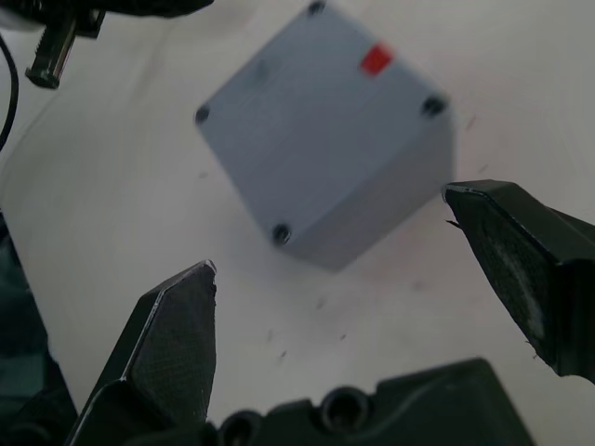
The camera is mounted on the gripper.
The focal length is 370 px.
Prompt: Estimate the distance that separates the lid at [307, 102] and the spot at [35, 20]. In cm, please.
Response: About 17.6 cm apart.

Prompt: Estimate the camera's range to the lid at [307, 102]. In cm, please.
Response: It's 13.4 cm away.

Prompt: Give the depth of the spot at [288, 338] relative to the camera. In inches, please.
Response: That's 6.3 in.

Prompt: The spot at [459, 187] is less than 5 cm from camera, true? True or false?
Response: false

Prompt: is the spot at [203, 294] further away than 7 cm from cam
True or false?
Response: true

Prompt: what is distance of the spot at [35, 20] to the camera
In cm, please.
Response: About 19.8 cm.

